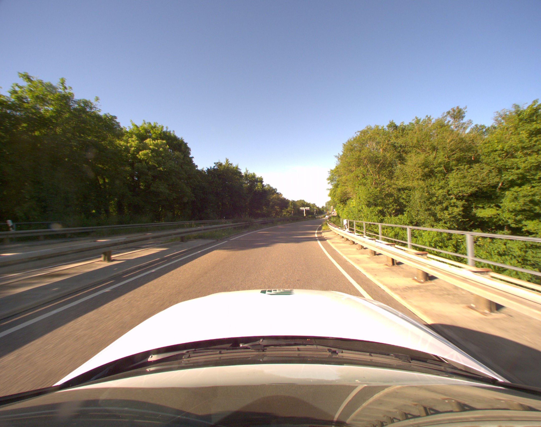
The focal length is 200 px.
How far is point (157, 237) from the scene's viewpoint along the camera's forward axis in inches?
301

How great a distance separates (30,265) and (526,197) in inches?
798

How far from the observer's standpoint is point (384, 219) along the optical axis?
632 inches

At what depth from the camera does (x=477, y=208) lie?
14.9m

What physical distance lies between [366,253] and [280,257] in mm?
3164

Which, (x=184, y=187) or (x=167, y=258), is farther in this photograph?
(x=184, y=187)

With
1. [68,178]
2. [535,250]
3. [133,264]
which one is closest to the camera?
[133,264]

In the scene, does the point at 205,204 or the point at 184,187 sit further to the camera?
the point at 205,204

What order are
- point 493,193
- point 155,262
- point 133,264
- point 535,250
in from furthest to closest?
point 493,193 > point 535,250 > point 155,262 > point 133,264

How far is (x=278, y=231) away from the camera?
17.5 meters

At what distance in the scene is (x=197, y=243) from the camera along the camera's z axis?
948cm

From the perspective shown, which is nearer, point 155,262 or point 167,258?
point 155,262

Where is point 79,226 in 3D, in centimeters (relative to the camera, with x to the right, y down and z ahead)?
(-1267, 95, 1317)

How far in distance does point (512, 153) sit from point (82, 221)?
93.0 ft

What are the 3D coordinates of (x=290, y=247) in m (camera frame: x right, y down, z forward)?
(0.74, 1.59, 9.21)

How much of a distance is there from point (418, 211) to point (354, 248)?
7811 mm

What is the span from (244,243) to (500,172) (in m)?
17.0

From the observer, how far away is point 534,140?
13.6m

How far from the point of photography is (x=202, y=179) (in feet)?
108

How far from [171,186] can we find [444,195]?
97.1 ft

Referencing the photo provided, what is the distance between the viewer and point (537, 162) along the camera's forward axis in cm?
1147

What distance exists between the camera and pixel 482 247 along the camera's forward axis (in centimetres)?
1123

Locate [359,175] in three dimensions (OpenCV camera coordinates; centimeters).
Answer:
(702, -302, 1673)
